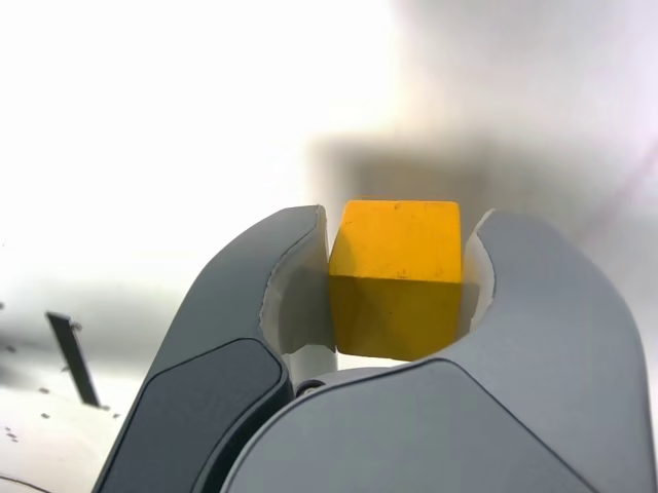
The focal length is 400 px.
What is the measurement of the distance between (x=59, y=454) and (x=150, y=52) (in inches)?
22.57

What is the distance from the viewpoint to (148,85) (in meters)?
0.176

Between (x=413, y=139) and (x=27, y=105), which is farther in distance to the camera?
(x=27, y=105)

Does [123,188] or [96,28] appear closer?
[96,28]

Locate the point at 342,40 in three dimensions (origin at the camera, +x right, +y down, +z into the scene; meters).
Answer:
(0.006, -0.078, 0.150)

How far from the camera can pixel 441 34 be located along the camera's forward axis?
143 mm

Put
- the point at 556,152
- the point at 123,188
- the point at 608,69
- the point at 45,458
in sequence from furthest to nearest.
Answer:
the point at 45,458, the point at 123,188, the point at 556,152, the point at 608,69

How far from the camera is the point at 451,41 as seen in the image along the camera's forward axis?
14.4 cm

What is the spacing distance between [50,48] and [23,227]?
0.129m

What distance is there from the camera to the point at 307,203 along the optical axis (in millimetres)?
200

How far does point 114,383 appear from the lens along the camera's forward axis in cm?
36.4

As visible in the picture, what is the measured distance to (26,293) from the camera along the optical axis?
0.297 m

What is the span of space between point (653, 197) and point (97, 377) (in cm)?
42.2

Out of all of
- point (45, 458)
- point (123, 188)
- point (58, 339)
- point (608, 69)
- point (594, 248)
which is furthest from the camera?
point (45, 458)

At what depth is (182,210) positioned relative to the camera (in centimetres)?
21.8

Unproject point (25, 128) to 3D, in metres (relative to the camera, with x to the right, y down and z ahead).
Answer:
(-0.153, -0.060, 0.203)

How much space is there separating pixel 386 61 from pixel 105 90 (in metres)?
0.127

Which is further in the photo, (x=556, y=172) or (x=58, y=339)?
(x=58, y=339)

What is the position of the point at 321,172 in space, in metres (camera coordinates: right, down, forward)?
(-0.002, -0.035, 0.188)

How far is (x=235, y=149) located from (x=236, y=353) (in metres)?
0.135

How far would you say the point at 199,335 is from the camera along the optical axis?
78 millimetres

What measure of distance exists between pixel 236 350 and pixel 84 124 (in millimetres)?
177

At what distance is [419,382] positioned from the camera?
0.194 feet
